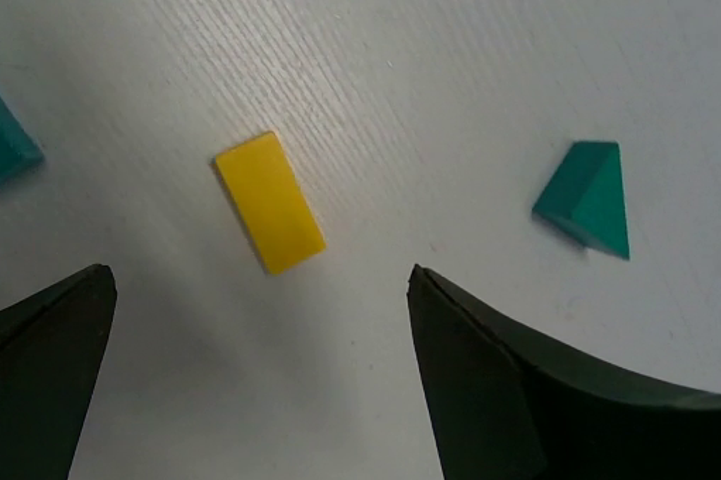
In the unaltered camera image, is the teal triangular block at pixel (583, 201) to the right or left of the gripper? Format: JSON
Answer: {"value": "right"}
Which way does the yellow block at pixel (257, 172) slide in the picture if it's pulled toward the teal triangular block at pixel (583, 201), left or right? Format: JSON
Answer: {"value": "right"}
